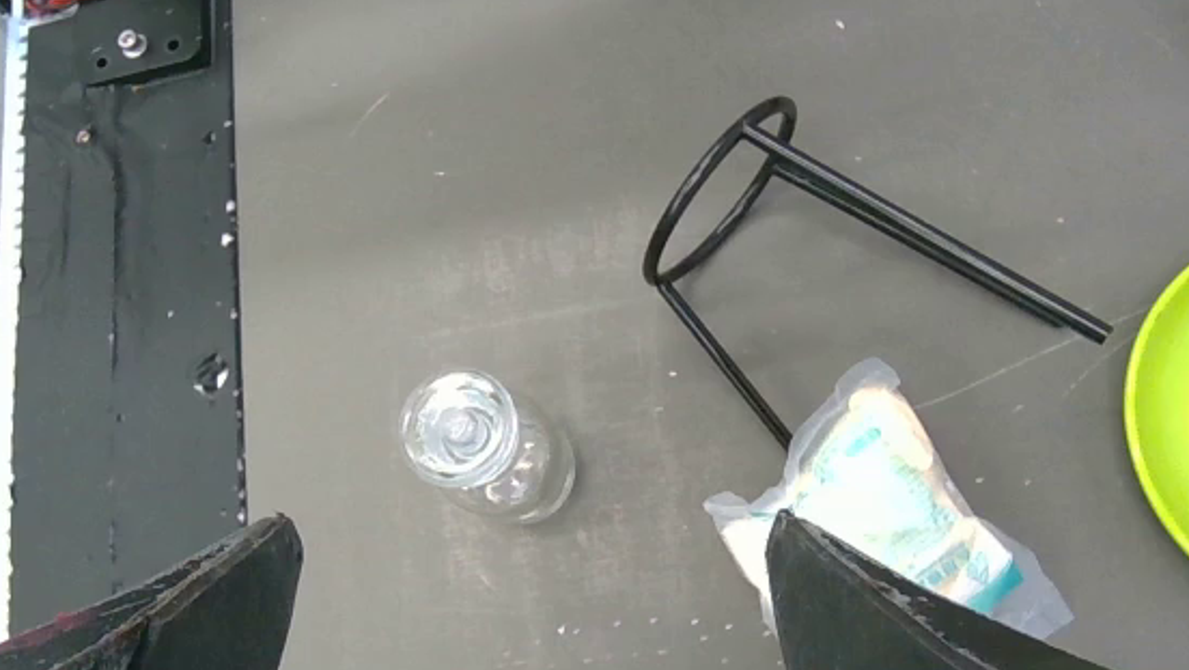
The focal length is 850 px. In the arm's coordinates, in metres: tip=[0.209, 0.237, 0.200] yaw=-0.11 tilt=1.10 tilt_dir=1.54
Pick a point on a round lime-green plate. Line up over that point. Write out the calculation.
Round lime-green plate: at (1183, 399)
Where the gripper would land: (619, 586)
Gap right in the picture ≈ 0.204 m
Gap up in the picture ≈ 0.063 m
Picture right, in the arm's axes = (cos(yaw), sin(yaw)) = (cos(-0.11), sin(-0.11)) = (0.994, -0.110)
Picture up, in the arm's axes = (-sin(yaw), cos(yaw)) = (0.110, 0.994)
Move = gap right · picture right + gap up · picture up = 0.204 · (0.994, -0.110) + 0.063 · (0.110, 0.994) = (0.210, 0.040) m
Goal = tip + move = (0.209, 0.237) + (0.210, 0.040) = (0.419, 0.277) m
Length of the move = √(0.210² + 0.040²) = 0.214 m
Lined up before moving (within 0.02 m)? 0.214 ≥ 0.02, so no
